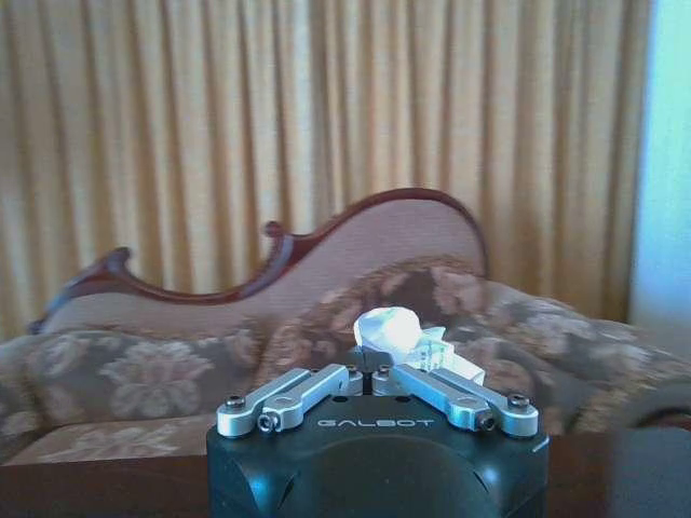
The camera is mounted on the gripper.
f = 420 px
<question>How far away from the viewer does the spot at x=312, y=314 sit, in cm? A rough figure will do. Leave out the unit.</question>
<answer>133</answer>
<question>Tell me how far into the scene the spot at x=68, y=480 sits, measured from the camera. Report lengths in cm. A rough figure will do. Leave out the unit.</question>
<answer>38</answer>
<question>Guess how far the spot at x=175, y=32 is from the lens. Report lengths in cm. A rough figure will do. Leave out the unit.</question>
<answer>188</answer>
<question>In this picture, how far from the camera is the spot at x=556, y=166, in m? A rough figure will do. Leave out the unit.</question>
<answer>2.10</answer>
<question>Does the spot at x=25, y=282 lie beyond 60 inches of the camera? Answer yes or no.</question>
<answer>Yes.</answer>
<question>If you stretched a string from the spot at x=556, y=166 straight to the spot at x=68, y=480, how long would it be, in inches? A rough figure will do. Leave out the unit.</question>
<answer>89</answer>
